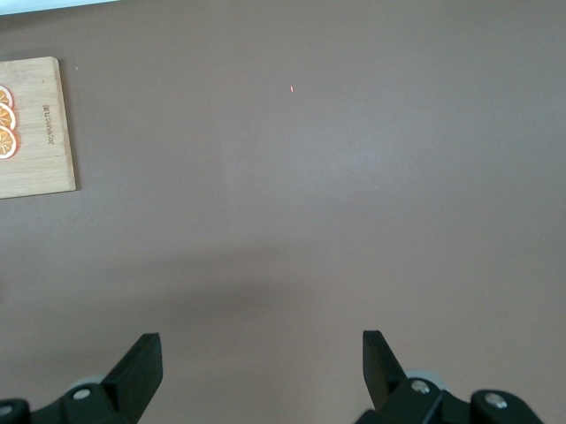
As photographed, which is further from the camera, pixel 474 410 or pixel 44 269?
pixel 44 269

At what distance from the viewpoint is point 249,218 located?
626 millimetres

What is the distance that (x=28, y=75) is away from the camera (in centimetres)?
60.3

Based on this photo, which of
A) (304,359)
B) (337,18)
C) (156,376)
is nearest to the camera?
(156,376)

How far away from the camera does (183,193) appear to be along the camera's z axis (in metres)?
0.626

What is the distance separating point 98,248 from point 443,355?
67.5 cm

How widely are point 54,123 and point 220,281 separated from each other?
41.2 centimetres

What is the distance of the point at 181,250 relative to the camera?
2.077ft

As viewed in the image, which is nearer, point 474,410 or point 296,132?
point 474,410

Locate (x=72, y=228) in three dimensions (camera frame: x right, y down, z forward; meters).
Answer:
(-0.397, 0.028, 0.635)

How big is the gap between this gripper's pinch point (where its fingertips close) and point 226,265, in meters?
0.480

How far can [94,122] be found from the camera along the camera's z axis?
0.621 metres

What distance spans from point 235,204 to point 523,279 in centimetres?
54.6

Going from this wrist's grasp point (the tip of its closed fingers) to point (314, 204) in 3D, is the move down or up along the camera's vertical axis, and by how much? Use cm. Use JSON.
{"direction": "up", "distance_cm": 7.6}

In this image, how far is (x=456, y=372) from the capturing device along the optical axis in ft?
2.083

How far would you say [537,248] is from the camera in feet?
2.026

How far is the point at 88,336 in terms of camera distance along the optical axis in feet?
2.125

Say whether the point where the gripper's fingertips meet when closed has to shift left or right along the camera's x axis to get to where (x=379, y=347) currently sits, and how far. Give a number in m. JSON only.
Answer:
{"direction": "right", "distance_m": 0.048}

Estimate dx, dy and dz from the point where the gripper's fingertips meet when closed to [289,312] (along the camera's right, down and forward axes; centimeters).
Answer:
(1.9, 12.4, 47.2)

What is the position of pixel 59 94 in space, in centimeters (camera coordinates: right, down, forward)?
(-40.5, -21.3, 60.9)

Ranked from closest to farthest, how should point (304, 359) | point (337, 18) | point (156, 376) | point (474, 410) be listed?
point (474, 410) < point (156, 376) < point (337, 18) < point (304, 359)

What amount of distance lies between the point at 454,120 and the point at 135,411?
0.646 m

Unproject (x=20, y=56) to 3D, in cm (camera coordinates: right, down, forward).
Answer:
(-47.9, -28.6, 61.5)

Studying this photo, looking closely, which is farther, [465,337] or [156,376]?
[465,337]

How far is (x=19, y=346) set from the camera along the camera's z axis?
2.138ft

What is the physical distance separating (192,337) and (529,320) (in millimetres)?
627

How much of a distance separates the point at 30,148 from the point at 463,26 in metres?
0.800
